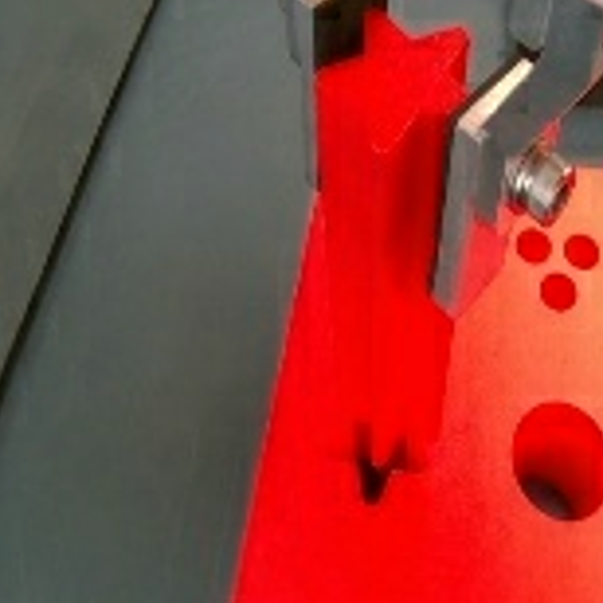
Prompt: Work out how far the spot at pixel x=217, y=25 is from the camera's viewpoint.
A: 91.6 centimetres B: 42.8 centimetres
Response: B: 42.8 centimetres

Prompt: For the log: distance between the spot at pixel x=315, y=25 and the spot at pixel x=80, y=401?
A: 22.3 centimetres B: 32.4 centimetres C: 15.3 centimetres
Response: A: 22.3 centimetres

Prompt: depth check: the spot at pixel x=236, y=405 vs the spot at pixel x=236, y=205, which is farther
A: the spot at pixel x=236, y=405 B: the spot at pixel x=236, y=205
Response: B: the spot at pixel x=236, y=205

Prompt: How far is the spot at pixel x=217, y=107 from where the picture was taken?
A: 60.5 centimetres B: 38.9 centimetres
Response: B: 38.9 centimetres

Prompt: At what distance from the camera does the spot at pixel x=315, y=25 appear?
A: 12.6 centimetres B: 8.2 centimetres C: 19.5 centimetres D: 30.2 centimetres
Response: A: 12.6 centimetres

